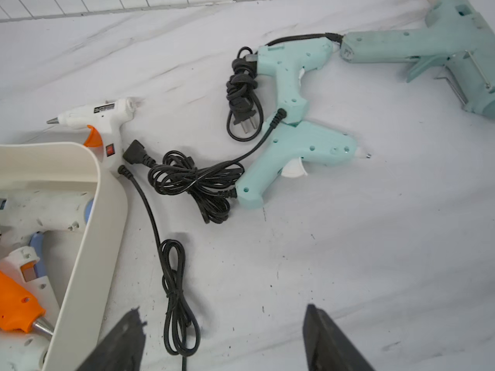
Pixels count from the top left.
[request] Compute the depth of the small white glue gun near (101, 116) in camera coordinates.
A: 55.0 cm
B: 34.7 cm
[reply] B
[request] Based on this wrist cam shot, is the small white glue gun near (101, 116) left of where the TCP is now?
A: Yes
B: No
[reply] A
